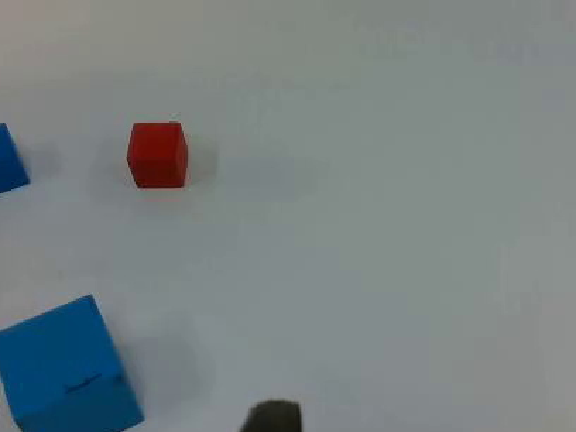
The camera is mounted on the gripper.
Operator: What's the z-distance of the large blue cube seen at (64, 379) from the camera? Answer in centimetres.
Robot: The large blue cube seen at (64, 379) sits about 39.1 cm away.
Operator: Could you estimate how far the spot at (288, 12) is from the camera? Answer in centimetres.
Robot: I'd estimate 63.5 cm.
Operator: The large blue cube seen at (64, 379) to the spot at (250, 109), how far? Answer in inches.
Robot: Somewhere around 9.5 in.
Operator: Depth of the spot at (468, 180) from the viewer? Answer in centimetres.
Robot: Estimated at 51.3 cm.
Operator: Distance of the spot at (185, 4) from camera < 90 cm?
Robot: Yes
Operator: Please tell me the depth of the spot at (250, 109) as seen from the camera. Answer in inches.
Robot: Somewhere near 22.4 in.
